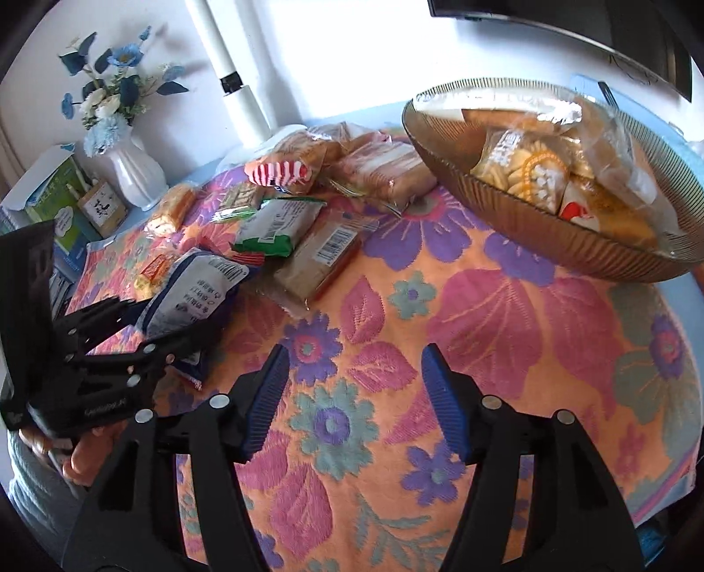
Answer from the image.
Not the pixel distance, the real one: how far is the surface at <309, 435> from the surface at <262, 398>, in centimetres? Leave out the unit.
5.9
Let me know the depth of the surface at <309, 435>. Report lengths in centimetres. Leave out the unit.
12.4
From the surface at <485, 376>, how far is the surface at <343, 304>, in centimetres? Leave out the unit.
9.4
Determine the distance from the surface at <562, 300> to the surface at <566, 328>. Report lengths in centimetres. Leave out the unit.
1.9
